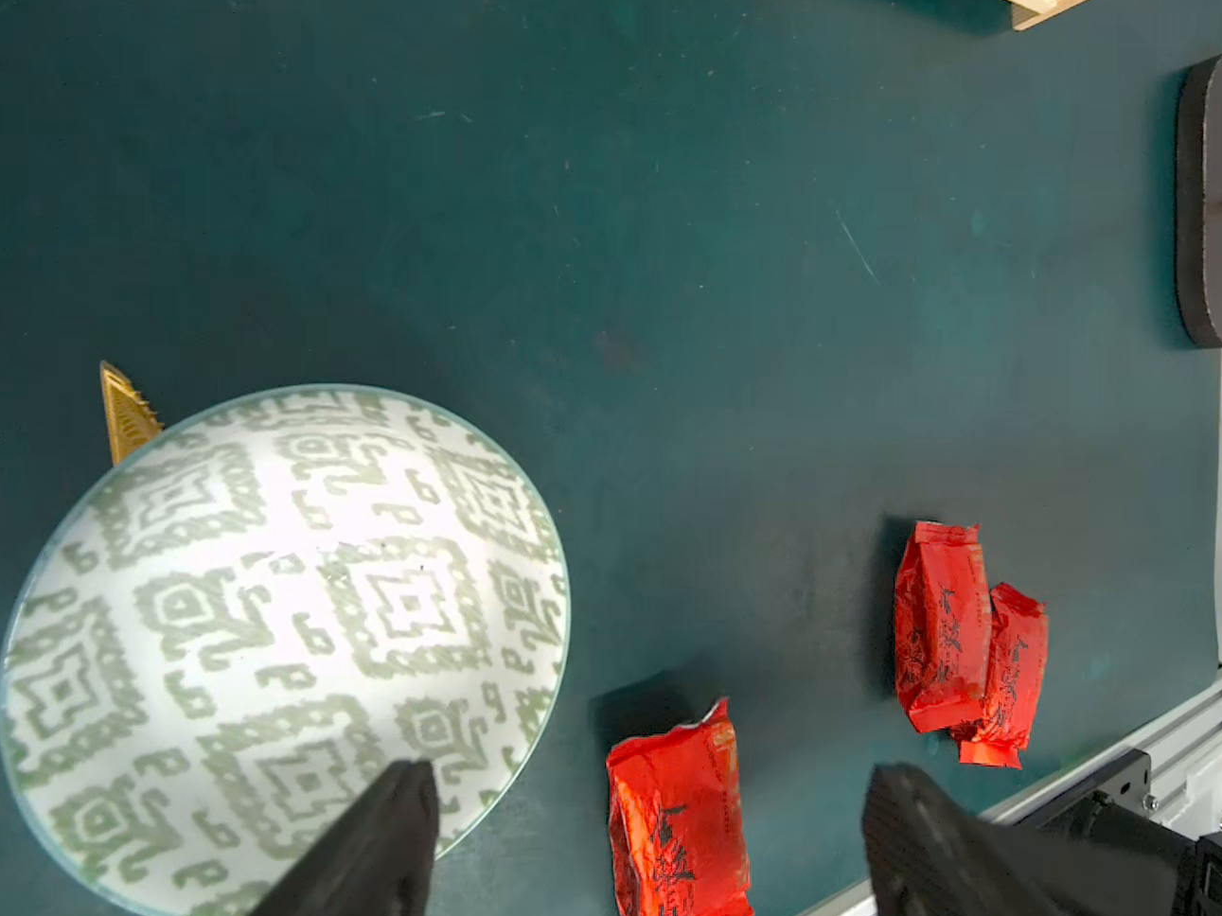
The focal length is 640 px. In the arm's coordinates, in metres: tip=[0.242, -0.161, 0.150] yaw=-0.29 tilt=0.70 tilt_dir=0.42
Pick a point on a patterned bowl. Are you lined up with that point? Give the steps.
Patterned bowl: at (295, 604)
Spot straight below the gripper: (445, 605)
Offset right in the picture ≈ -0.040 m
Offset up in the picture ≈ 0.005 m
Picture right, in the arm's axes = (cos(yaw), sin(yaw)) = (cos(-0.29), sin(-0.29)) = (0.958, -0.286)
Picture up, in the arm's axes = (-sin(yaw), cos(yaw)) = (0.286, 0.958)
Move = offset right * picture right + offset up * picture up = -0.040 * (0.958, -0.286) + 0.005 * (0.286, 0.958) = (-0.037, 0.016) m
Goal = tip + move = (0.242, -0.161) + (-0.037, 0.016) = (0.205, -0.145) m
Length of the move = sqrt((-0.037)^2 + 0.016^2) = 0.040 m
Lined up (within 0.02 m)? 0.040 >= 0.02, so no
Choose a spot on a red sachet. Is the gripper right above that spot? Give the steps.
Red sachet: at (674, 777)
Spot straight below the gripper: (445, 605)
Offset right in the picture ≈ 0.083 m
Offset up in the picture ≈ -0.073 m
Picture right, in the arm's axes = (cos(yaw), sin(yaw)) = (cos(-0.29), sin(-0.29)) = (0.958, -0.286)
Picture up, in the arm's axes = (-sin(yaw), cos(yaw)) = (0.286, 0.958)
Move = offset right * picture right + offset up * picture up = 0.083 * (0.958, -0.286) + (-0.073) * (0.286, 0.958) = (0.059, -0.094) m
Goal = tip + move = (0.242, -0.161) + (0.059, -0.094) = (0.301, -0.255) m
Length of the move = sqrt(0.059^2 + (-0.094)^2) = 0.111 m
Lined up (within 0.02 m)? 0.111 >= 0.02, so no
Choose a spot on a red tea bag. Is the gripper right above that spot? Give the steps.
Red tea bag: at (996, 733)
Spot straight below the gripper: (445, 605)
Offset right in the picture ≈ 0.295 m
Offset up in the picture ≈ -0.109 m
Picture right, in the arm's axes = (cos(yaw), sin(yaw)) = (cos(-0.29), sin(-0.29)) = (0.958, -0.286)
Picture up, in the arm's axes = (-sin(yaw), cos(yaw)) = (0.286, 0.958)
Move = offset right * picture right + offset up * picture up = 0.295 * (0.958, -0.286) + (-0.109) * (0.286, 0.958) = (0.251, -0.189) m
Goal = tip + move = (0.242, -0.161) + (0.251, -0.189) = (0.493, -0.350) m
Length of the move = sqrt(0.251^2 + (-0.189)^2) = 0.314 m
Lined up (within 0.02 m)? 0.314 >= 0.02, so no
